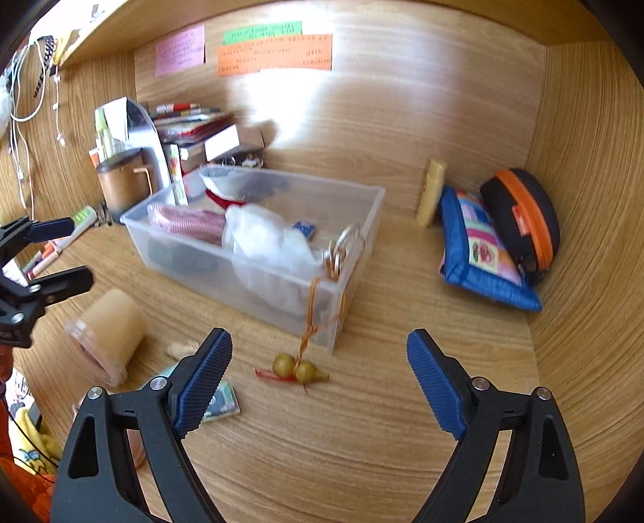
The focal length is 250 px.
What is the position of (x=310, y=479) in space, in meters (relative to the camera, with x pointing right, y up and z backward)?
(-0.005, -0.137, -0.118)

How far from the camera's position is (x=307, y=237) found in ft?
0.965

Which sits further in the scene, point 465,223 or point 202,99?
point 202,99

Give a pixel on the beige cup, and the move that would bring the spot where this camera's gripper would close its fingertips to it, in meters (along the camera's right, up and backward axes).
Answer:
(107, 330), offset (-0.160, -0.011, -0.004)

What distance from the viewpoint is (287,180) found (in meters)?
0.287

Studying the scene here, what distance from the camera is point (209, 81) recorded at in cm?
32.7

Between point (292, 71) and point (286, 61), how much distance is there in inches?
0.80

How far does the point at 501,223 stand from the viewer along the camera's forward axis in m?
0.214

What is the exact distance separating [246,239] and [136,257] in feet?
0.735

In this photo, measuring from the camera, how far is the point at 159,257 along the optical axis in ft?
0.737

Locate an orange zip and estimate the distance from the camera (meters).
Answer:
[523, 217], 0.183 meters

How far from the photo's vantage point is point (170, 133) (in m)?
0.293

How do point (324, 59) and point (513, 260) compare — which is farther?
point (324, 59)

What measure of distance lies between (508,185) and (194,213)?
1.167 ft

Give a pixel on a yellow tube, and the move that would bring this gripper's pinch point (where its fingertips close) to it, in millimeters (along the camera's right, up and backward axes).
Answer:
[431, 191], offset (153, 140, -173)

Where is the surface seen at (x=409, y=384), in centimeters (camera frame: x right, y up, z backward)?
(7.3, -9.3, -17.3)

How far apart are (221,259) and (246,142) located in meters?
0.250

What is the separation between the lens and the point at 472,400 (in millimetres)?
59

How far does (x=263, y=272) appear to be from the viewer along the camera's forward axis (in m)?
0.162

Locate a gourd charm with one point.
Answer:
[300,368]

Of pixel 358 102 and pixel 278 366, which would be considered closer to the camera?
pixel 278 366

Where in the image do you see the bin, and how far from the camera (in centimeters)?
(258, 278), 17.0 centimeters

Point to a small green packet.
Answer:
(223, 402)
